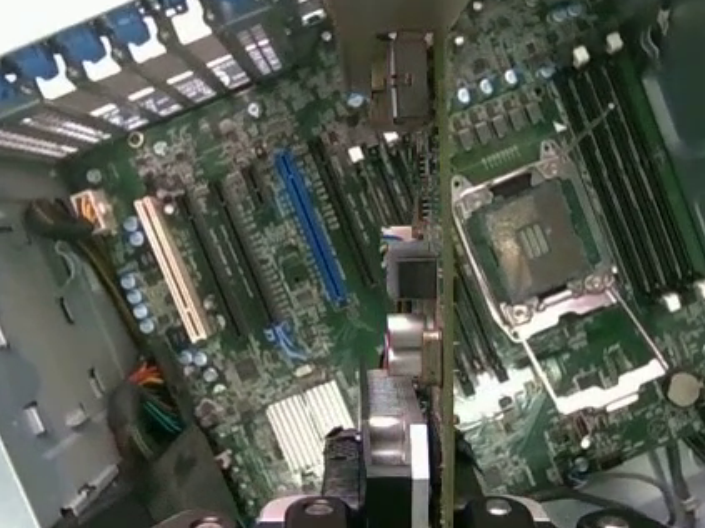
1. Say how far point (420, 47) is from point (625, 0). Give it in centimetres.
That's roughly 28.9 cm.
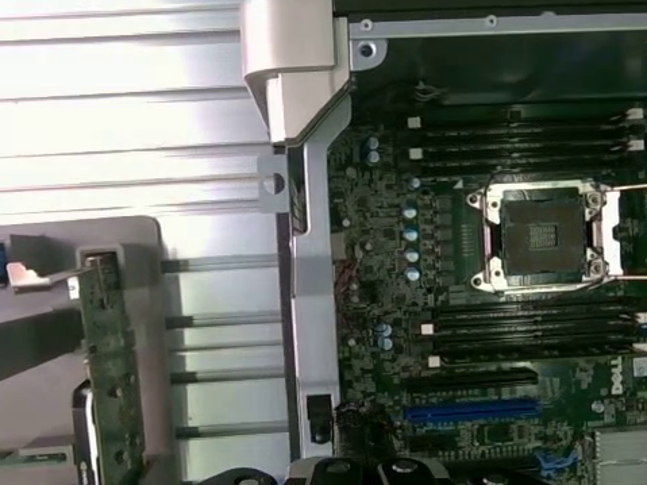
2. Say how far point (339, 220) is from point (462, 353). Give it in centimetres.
That's roughly 12.2 cm.
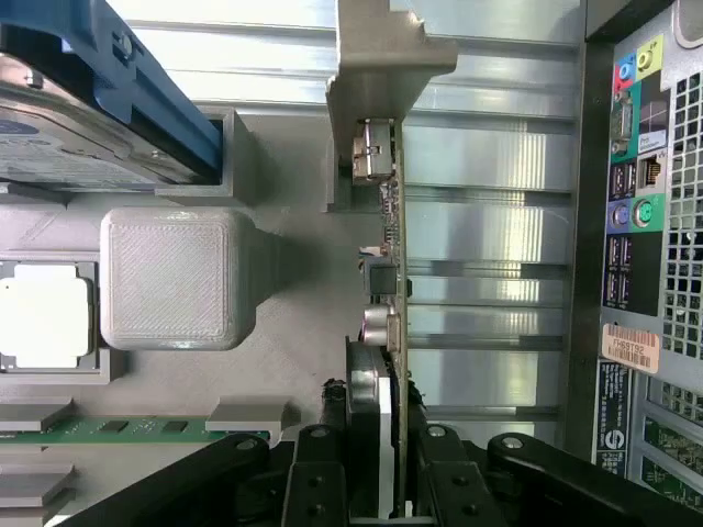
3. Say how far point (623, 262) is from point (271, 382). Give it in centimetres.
That's roughly 18.2 cm.
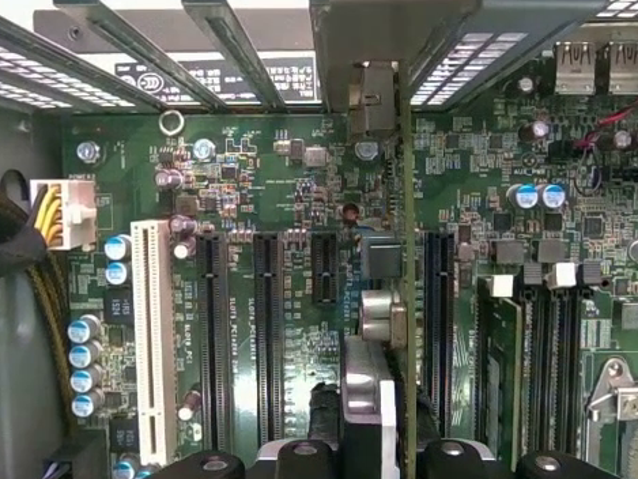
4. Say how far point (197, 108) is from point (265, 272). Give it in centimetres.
That's roughly 6.2 cm.
